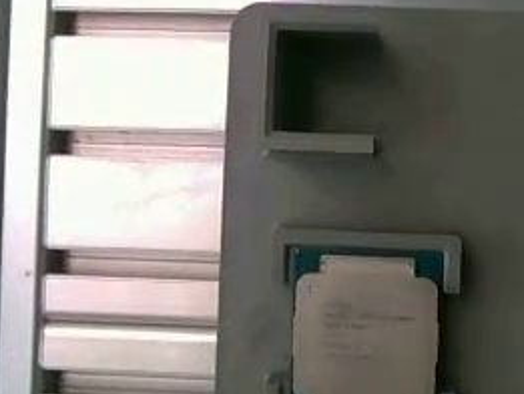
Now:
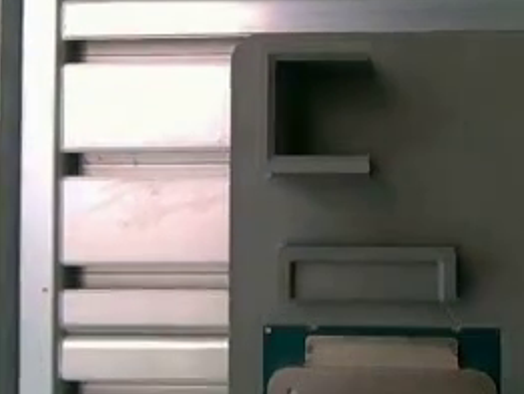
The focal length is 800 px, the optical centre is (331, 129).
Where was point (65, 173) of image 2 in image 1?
[52, 152]
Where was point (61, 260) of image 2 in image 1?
[45, 243]
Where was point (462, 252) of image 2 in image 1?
[468, 242]
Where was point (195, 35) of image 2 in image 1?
[194, 9]
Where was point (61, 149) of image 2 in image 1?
[48, 126]
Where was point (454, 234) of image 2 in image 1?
[461, 222]
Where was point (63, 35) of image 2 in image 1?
[54, 5]
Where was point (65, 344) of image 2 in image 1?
[46, 332]
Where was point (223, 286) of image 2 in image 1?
[214, 276]
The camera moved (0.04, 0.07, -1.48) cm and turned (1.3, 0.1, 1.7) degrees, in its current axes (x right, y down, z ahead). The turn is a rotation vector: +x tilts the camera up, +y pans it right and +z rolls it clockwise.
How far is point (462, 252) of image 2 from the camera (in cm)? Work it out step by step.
Same point in image 1: (468, 242)
Lens distortion: small
Corrected for the turn = (468, 242) rotated by (-1.3, -0.1, -1.7) degrees = (471, 256)
Disparity in x = 471 - 462 = 9 px, too small to triangulate
Depth: about 26.8 cm
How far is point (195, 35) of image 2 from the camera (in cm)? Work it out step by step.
Same point in image 1: (194, 9)
Lens distortion: small
Corrected for the turn = (194, 9) rotated by (-1.3, -0.1, -1.7) degrees = (190, 32)
Disparity in x = 190 - 195 = -5 px, too small to triangulate
Depth: about 28.4 cm
